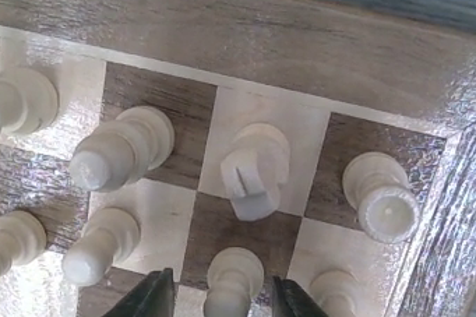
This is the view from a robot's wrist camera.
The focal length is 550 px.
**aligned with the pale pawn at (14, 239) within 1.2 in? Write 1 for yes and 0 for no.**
0

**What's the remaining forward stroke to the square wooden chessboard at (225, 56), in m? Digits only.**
0.042

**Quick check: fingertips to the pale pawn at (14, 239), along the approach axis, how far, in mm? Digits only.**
12

